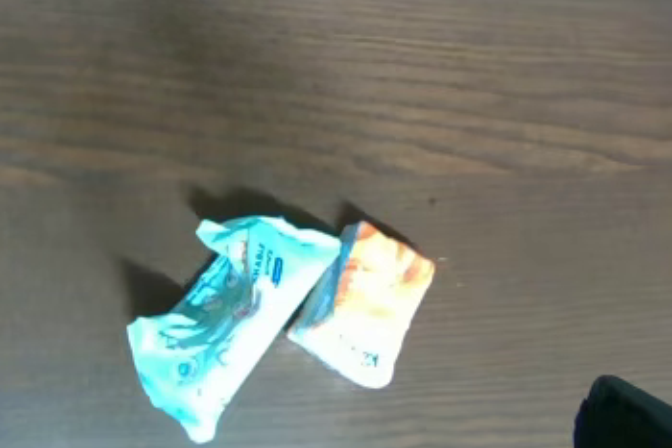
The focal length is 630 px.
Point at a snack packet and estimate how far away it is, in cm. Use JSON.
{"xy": [198, 345], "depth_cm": 29.6}
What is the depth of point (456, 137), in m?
0.40
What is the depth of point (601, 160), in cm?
41.8
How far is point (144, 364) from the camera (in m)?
0.29
